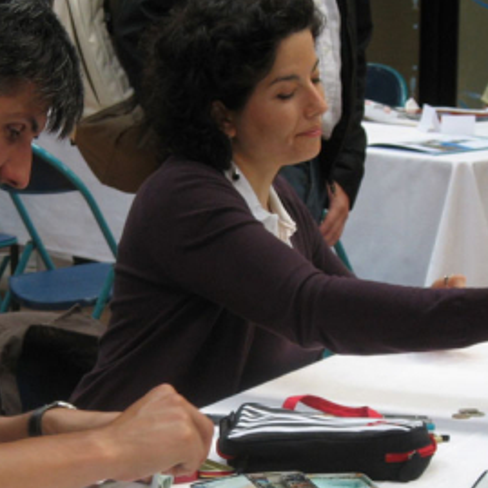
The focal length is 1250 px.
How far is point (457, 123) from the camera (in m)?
4.051
